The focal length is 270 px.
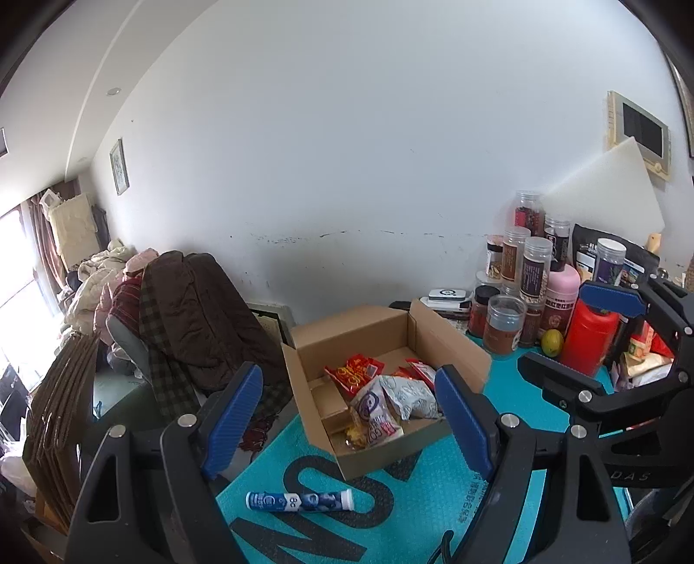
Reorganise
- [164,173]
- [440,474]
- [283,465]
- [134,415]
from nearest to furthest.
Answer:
1. [440,474]
2. [283,465]
3. [134,415]
4. [164,173]

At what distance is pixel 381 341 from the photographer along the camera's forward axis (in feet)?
1.74

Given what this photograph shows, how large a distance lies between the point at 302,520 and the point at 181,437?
329 mm

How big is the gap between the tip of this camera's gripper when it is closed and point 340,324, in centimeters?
42.6

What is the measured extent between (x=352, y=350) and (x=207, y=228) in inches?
34.72

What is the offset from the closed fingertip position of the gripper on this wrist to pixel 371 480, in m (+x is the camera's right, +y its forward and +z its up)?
(0.036, 0.181, -0.231)

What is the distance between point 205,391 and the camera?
28.28 inches

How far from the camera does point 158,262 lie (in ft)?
2.25

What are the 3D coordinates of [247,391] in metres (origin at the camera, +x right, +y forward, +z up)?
(-0.040, 0.098, -0.040)

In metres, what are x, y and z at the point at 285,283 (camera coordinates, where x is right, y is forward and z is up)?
(-0.221, 0.952, 0.037)

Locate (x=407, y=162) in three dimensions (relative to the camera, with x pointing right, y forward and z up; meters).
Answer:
(0.147, 0.574, 0.314)

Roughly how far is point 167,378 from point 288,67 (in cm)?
95.4

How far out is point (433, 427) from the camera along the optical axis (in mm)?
307

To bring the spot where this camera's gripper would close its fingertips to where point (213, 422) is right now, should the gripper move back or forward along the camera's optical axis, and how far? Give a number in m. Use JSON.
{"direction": "back", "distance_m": 0.058}

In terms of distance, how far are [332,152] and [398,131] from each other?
0.19 m

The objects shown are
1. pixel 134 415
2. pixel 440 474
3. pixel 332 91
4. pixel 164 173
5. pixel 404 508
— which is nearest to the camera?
pixel 404 508

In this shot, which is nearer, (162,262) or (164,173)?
(162,262)

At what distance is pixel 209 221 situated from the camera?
3.251 ft

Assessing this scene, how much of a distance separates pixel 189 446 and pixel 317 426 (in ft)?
0.90

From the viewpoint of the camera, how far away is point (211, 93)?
0.68 meters

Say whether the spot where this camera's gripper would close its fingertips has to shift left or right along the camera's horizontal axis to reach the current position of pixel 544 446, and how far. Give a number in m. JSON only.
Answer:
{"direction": "right", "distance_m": 0.065}

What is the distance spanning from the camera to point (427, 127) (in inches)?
20.00

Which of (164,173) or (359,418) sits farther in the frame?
(164,173)

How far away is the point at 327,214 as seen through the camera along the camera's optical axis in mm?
743

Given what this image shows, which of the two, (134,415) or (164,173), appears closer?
(134,415)

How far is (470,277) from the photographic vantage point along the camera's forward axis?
2.093ft

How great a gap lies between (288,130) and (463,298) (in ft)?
2.20
